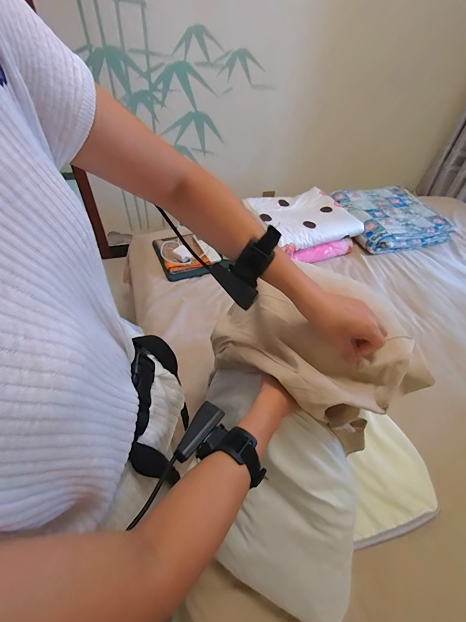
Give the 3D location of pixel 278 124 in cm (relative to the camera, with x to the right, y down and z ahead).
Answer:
(25.7, -105.1, 167.9)

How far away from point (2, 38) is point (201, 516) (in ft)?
1.234

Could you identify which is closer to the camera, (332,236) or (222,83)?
(332,236)

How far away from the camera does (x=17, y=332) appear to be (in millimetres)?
156

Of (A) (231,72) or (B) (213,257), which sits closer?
(B) (213,257)

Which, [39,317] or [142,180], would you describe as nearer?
[39,317]

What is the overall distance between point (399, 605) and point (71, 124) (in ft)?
2.945

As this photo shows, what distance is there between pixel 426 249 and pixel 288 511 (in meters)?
1.292

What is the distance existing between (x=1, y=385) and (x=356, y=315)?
358 mm

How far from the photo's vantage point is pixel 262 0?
4.395ft

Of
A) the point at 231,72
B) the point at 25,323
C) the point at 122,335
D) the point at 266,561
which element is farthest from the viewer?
the point at 231,72

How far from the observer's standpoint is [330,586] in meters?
0.474

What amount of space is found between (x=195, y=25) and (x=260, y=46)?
326 mm

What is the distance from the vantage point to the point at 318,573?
0.474m

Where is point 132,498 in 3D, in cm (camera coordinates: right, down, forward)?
(-11.1, 20.6, 32.8)

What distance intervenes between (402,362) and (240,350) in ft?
0.760

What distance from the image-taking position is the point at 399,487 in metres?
0.642

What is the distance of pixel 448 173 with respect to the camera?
6.737ft

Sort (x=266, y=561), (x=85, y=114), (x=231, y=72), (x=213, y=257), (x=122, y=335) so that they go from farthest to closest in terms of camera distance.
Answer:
(x=231, y=72) > (x=213, y=257) > (x=266, y=561) > (x=122, y=335) > (x=85, y=114)

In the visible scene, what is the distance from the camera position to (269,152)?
1.739 m

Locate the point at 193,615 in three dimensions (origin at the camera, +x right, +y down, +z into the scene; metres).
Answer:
(-0.069, 0.537, 0.525)

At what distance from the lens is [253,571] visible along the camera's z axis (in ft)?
1.627

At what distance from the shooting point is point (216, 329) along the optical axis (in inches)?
24.10
